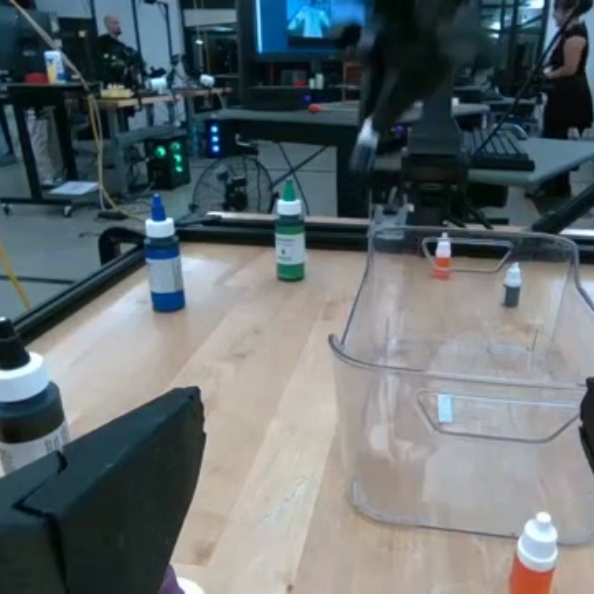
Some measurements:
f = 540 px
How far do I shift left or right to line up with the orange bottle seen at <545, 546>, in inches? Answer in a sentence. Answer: The arm's lateral step to align the jaws with the orange bottle seen at <545, 546> is 3.2 inches right.
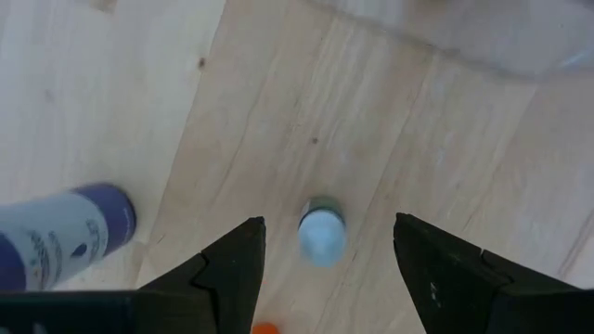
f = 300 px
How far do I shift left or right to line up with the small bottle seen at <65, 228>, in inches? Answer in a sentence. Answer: The arm's lateral step to align the jaws with the small bottle seen at <65, 228> is 3.7 inches left.
